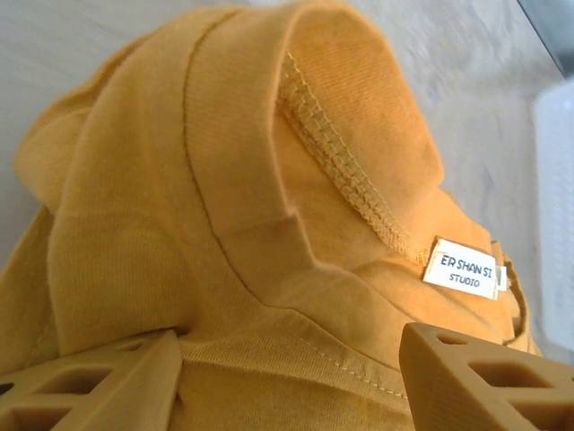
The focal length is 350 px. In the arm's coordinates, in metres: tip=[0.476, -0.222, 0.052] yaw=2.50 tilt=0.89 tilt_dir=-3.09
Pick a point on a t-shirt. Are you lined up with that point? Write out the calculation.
T-shirt: pixel (224, 180)
Spot straight below the gripper: (286, 340)
Offset right in the image ~ -0.027 m
Offset up in the image ~ 0.040 m
Image right, in the arm's axes = (cos(yaw), sin(yaw)) = (cos(2.50), sin(2.50)) = (-0.801, 0.598)
Image up, in the arm's axes = (-sin(yaw), cos(yaw)) = (-0.598, -0.801)
Move = offset right * image right + offset up * image up = -0.027 * (-0.801, 0.598) + 0.040 * (-0.598, -0.801) = (-0.002, -0.048) m
New position = tip + move = (0.476, -0.222) + (-0.002, -0.048) = (0.474, -0.270) m
Length of the move = sqrt((-0.002)**2 + (-0.048)**2) = 0.048 m
Lined up (within 0.02 m)? 0.048 >= 0.02, so no
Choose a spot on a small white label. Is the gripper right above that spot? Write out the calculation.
Small white label: pixel (462, 269)
Spot straight below the gripper: (286, 340)
Offset right in the image ~ 0.072 m
Offset up in the image ~ 0.016 m
Image right, in the arm's axes = (cos(yaw), sin(yaw)) = (cos(2.50), sin(2.50)) = (-0.801, 0.598)
Image up, in the arm's axes = (-sin(yaw), cos(yaw)) = (-0.598, -0.801)
Move = offset right * image right + offset up * image up = 0.072 * (-0.801, 0.598) + 0.016 * (-0.598, -0.801) = (-0.067, 0.030) m
New position = tip + move = (0.476, -0.222) + (-0.067, 0.030) = (0.409, -0.192) m
Length of the move = sqrt((-0.067)**2 + 0.030**2) = 0.073 m
Lined up (within 0.02 m)? 0.073 >= 0.02, so no
